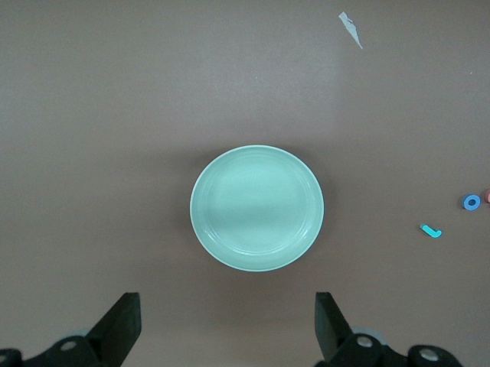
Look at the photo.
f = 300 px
The white scrap: left or right of the hand?
=> right
Would you need to slide right to line up with the green plate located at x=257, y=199?
=> yes
Distance the end effector must still advance to draw even with the white scrap?
=> about 25.9 centimetres
How far forward, along the gripper's axis, is the green plate from the tips of the jaws?
=> about 29.5 centimetres
Point the gripper at the white scrap: going by the camera picture, up or down?
=> up
Report the green plate's offset above or below the gripper's aim line in the tool frame.
=> up by 1.7 centimetres
